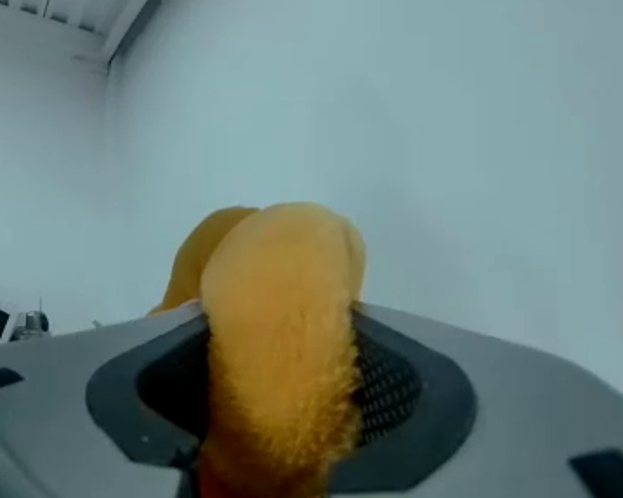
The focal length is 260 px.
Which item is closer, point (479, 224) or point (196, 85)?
point (479, 224)

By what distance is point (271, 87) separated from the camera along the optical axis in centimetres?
64.8

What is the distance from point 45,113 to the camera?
1022 mm

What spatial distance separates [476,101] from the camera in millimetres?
402

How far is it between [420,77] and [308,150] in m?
0.312

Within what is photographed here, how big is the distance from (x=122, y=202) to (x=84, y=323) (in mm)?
804

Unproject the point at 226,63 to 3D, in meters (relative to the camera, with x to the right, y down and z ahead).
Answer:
(-0.297, -0.643, 0.736)

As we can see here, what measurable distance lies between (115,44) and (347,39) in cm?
184.4

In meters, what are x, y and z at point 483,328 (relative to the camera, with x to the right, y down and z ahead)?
(0.318, 0.163, 0.468)

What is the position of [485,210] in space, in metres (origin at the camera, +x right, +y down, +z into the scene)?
(0.314, -0.053, 0.437)

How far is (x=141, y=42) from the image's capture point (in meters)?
1.138

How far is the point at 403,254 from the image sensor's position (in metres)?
0.532

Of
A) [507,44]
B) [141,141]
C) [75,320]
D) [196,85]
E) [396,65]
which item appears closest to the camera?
[507,44]

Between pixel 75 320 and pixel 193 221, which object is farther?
pixel 75 320

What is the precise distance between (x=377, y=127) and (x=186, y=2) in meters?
1.278

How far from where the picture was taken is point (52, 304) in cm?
116.0

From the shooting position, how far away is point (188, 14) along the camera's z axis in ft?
2.777

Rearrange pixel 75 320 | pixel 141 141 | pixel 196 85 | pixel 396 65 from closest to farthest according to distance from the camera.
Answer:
1. pixel 396 65
2. pixel 196 85
3. pixel 141 141
4. pixel 75 320

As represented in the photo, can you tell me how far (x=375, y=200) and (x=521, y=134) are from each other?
1.009 feet

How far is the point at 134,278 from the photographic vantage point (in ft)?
4.170

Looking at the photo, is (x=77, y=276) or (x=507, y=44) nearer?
(x=507, y=44)

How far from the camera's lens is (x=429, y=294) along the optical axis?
51.6 cm

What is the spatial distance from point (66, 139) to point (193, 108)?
1155mm
